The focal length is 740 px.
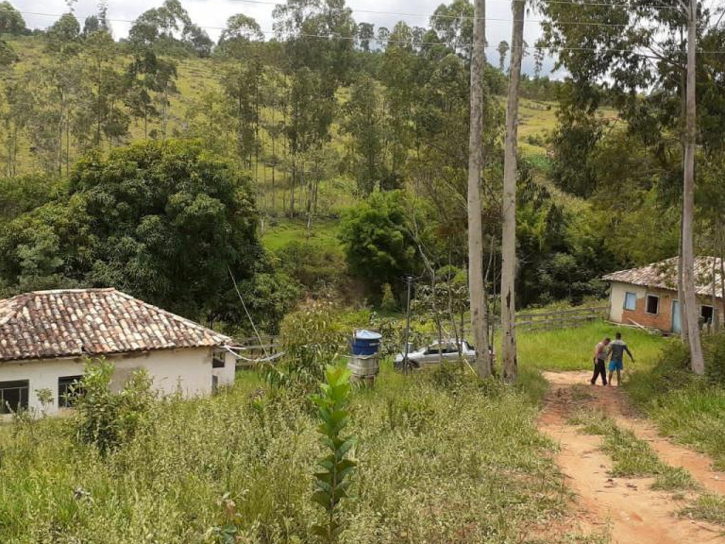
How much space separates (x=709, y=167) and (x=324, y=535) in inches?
599

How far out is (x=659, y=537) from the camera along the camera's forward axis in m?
6.25

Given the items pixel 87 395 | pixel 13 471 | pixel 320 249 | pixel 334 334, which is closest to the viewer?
pixel 13 471

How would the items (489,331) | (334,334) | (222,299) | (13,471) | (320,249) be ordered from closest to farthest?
(13,471) < (334,334) < (489,331) < (222,299) < (320,249)

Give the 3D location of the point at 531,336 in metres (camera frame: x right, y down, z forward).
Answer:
(7.13, 2.72, 30.69)

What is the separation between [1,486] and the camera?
5.80 meters

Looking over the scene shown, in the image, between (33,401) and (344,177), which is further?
(344,177)

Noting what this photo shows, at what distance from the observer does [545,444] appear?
9.58 m

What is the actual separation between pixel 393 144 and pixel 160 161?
19.2 metres

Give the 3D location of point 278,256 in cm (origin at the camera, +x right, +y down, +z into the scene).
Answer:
(-436, -81, 3863)

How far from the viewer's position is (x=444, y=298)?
20.1 metres

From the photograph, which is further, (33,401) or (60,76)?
(60,76)

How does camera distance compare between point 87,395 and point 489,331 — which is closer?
point 87,395

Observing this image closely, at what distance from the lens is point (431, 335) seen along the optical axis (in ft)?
88.2

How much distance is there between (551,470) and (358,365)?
9.72m

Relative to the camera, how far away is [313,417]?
816 centimetres

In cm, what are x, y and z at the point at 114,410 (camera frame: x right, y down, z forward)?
(-261, 146, 780)

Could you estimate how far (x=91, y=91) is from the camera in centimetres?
4529

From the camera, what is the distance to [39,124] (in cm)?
4606

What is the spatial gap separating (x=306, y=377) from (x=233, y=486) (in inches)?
210

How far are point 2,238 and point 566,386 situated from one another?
19887mm

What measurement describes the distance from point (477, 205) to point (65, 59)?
40626 mm

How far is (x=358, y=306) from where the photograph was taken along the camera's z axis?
133ft
